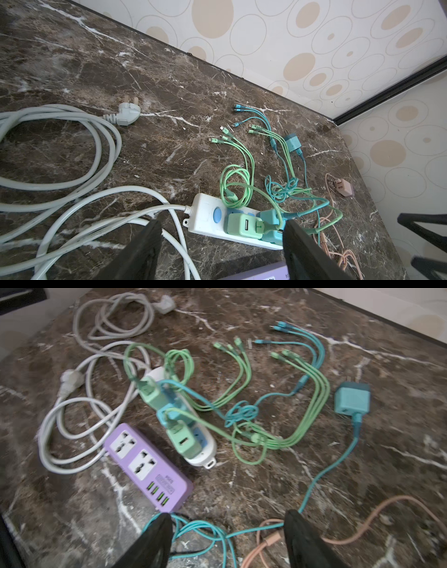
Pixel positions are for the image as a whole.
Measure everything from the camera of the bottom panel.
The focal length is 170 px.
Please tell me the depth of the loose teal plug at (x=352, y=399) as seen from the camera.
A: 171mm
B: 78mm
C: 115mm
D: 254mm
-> D
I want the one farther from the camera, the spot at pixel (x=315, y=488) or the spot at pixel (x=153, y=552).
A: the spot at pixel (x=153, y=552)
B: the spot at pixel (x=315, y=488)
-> B
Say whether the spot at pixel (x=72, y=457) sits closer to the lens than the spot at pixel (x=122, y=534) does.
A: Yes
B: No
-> B
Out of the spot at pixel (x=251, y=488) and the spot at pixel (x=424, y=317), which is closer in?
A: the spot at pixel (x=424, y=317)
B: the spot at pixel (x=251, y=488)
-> B
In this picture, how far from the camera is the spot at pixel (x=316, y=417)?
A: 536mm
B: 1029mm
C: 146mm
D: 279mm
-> D
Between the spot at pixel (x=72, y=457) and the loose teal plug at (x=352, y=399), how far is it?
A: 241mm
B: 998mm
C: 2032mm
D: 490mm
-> D
